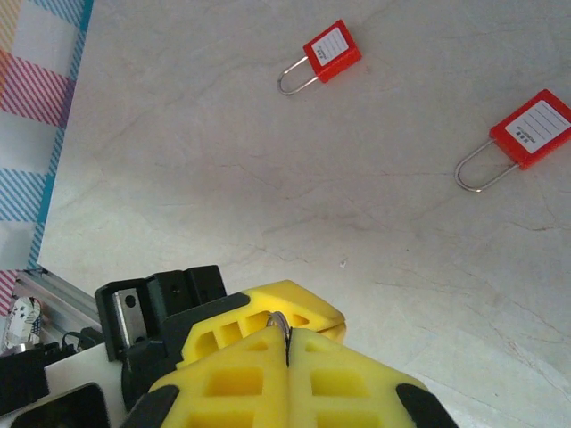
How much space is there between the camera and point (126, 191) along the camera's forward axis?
1.612 feet

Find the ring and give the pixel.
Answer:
(280, 321)

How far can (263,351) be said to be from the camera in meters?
0.08

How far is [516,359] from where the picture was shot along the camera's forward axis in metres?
0.26

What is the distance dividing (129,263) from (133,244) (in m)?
0.03

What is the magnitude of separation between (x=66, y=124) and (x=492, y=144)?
0.66 metres

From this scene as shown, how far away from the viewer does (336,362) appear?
71mm

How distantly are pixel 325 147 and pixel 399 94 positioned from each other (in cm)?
8.4

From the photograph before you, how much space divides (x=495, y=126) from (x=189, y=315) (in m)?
0.26

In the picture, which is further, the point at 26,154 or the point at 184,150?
the point at 26,154

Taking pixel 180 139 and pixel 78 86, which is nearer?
pixel 180 139

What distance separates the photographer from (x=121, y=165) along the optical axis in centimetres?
50.0

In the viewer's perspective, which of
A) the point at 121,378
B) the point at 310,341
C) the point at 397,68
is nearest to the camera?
the point at 310,341

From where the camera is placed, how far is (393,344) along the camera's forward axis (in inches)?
12.10

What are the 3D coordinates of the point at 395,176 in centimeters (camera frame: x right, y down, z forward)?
(10.4, -3.6, 31.7)

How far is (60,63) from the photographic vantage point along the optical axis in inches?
23.23

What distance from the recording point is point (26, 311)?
0.53 meters

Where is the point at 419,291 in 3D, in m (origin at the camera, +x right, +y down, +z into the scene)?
(0.119, 0.065, 0.300)
